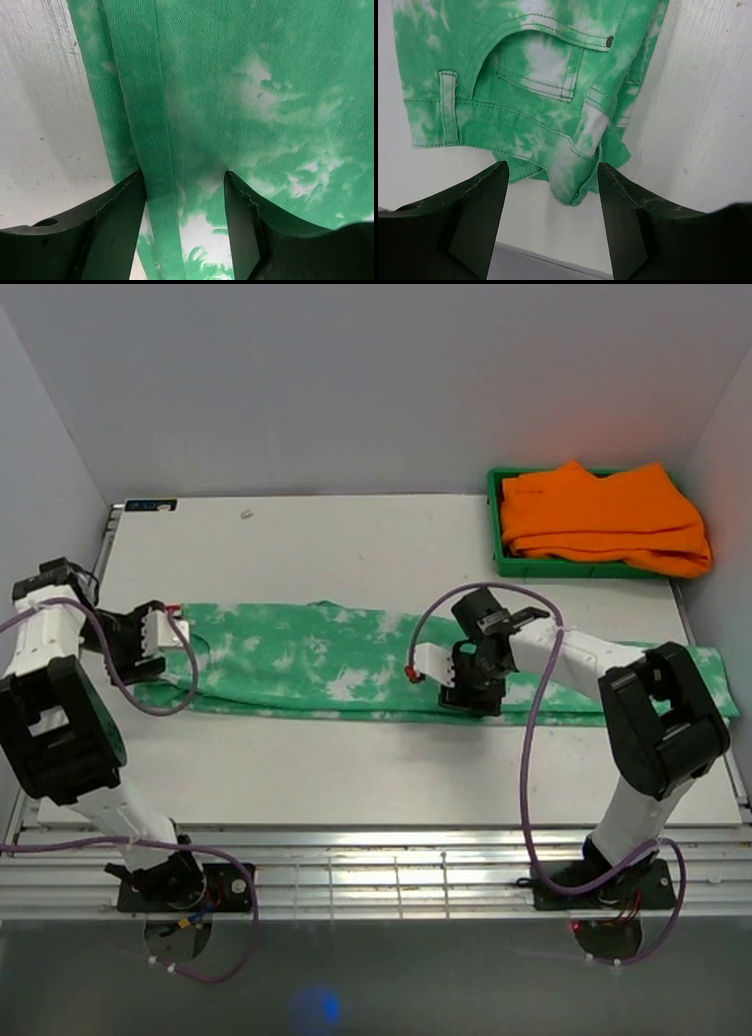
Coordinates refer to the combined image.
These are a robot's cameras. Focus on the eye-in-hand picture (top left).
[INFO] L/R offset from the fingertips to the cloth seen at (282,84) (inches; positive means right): 1.9
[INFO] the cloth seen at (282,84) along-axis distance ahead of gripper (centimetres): 1.9
